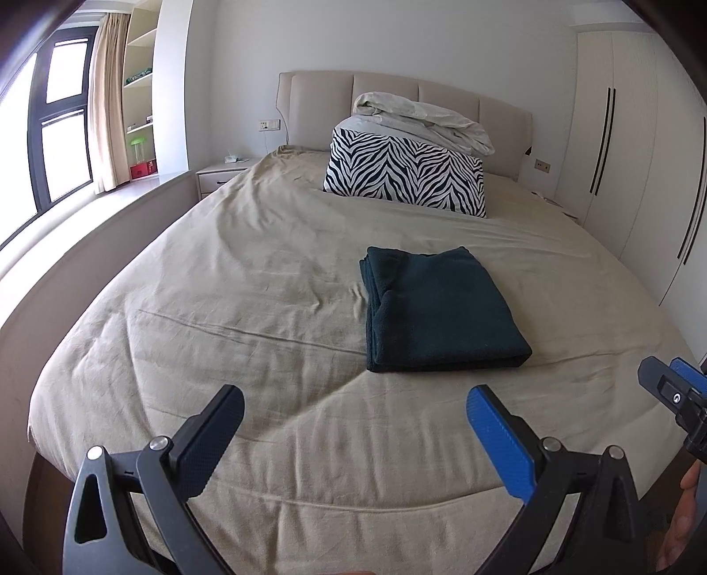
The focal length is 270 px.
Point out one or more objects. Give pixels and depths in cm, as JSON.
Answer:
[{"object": "nightstand", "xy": [221, 174], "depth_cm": 159.8}, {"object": "beige bed sheet", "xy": [248, 282], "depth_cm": 44.1}, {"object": "dark teal garment", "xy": [437, 310], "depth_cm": 38.8}]

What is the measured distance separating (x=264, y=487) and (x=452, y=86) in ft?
7.252

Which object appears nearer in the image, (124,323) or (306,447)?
(306,447)

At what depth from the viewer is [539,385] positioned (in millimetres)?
320

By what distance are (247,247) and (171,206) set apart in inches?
57.30

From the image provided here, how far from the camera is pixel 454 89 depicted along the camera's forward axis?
4.407ft

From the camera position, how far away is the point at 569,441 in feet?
0.804

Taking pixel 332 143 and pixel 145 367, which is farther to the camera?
pixel 332 143

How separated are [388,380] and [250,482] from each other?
201 mm

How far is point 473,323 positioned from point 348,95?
182.1 cm

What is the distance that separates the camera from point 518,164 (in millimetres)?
1643

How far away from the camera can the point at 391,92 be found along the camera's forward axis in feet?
4.589

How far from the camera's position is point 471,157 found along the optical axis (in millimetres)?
883

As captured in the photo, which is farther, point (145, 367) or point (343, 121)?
point (343, 121)

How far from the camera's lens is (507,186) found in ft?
4.402

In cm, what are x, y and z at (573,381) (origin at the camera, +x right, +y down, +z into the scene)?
(35.6, 12.0, 32.2)

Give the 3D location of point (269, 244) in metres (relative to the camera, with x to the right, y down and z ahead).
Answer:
(-0.185, -0.137, 0.562)

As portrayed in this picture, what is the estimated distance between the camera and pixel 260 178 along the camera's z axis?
1.011 metres
